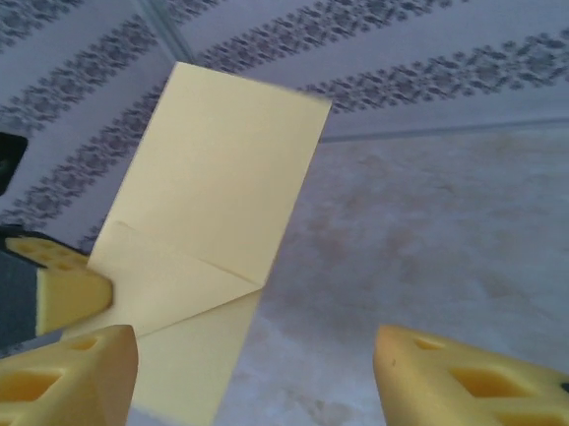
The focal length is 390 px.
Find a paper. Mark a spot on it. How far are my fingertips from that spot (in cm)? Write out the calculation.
Where the fingertips would meet: at (256, 345), depth ~ 9.3 cm
Paper: at (187, 244), depth ~ 21.5 cm
Forward = object depth - fingertip depth = 21.5 - 9.3 = 12.2 cm
Right of the fingertips ~ -3.8 cm
Down from the fingertips ~ -1.0 cm
Total distance = sqrt(forward**2 + right**2 + down**2) = sqrt(12.2**2 + (-3.8)**2 + (-1.0)**2) = 12.8 cm
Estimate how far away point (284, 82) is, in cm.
76.2
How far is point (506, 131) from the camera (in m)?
0.517
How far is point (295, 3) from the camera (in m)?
0.625
